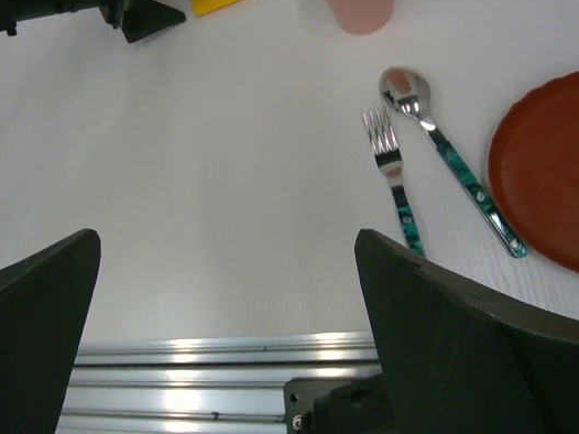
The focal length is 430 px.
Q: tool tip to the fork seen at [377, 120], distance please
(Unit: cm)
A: Roughly 32.7 centimeters
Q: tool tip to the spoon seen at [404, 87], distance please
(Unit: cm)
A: Roughly 34.0 centimeters
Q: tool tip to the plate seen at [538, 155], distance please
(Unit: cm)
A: Roughly 34.4 centimeters
